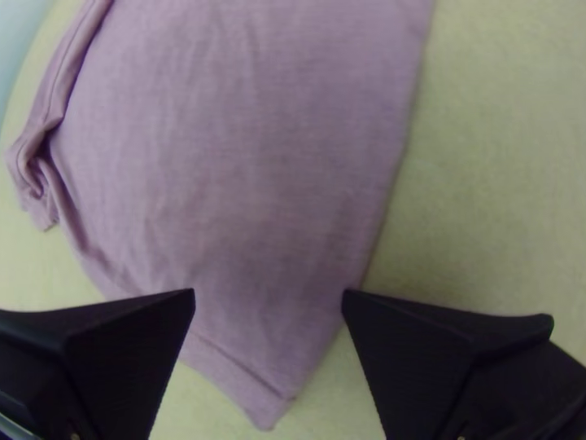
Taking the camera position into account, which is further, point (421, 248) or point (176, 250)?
point (176, 250)

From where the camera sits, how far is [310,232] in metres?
0.122

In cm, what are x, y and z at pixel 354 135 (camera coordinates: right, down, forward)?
(2.7, -3.7, 11.7)

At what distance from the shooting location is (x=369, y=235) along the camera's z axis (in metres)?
0.116

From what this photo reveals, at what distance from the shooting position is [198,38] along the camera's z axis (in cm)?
13.7

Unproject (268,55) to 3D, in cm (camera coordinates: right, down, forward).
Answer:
(-1.1, -8.4, 12.6)

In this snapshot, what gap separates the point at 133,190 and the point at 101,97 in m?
0.087

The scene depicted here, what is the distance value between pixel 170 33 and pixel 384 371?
0.698ft

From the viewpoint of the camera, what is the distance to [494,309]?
3.97 inches

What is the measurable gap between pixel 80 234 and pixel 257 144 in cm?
14.6

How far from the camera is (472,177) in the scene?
10.5 centimetres

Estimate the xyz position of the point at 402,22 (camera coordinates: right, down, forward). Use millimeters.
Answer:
(58, -100, 110)

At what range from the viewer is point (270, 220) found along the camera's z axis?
0.126 m

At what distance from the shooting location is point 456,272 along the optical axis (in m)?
0.106

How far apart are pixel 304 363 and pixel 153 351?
76 millimetres

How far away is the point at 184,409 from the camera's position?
0.461 ft

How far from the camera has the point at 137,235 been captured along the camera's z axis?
5.74 inches

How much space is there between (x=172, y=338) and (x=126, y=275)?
0.088m

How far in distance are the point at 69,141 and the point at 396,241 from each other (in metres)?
0.240

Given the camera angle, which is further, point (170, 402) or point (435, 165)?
point (170, 402)

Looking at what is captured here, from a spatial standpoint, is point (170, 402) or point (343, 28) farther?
point (170, 402)
